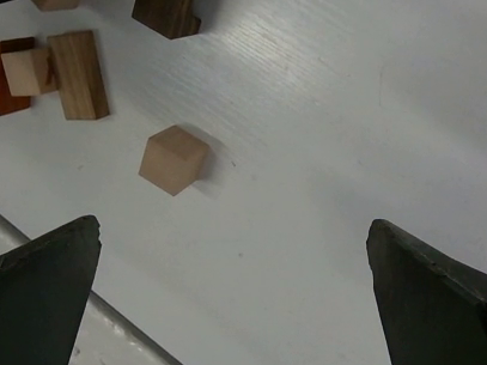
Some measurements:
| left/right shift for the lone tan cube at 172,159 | Left by 0.04 meters |
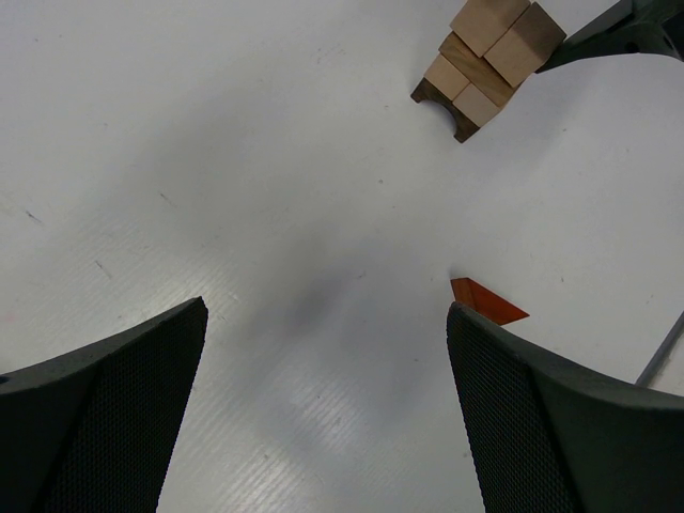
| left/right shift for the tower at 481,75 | Right by 0.10 meters |
